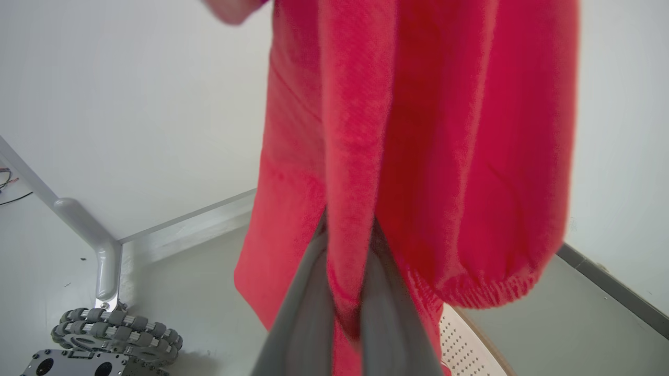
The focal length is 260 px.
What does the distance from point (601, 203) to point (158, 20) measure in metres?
0.954

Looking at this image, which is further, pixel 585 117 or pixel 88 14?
pixel 585 117

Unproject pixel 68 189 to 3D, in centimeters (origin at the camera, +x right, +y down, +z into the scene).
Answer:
(-57.7, -3.7, 51.6)

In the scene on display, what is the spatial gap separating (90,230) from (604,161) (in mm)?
1166

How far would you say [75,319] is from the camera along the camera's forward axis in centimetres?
42.2

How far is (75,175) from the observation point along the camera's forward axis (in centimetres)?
50.7

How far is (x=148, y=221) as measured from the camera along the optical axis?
0.630 metres

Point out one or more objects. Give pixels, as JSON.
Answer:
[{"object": "perforated basket", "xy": [464, 342]}, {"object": "clothing", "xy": [429, 156]}]

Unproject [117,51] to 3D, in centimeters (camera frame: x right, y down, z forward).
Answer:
(-40.0, -27.9, 43.8)

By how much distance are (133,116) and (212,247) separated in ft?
1.176

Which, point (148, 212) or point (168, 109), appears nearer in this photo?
point (168, 109)

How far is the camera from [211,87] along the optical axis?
53.9cm

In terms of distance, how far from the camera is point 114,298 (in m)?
0.606

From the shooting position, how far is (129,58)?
17.76 inches

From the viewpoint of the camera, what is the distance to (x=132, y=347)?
463 millimetres

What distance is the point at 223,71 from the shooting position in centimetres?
52.6

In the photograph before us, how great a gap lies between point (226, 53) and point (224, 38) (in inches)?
1.01
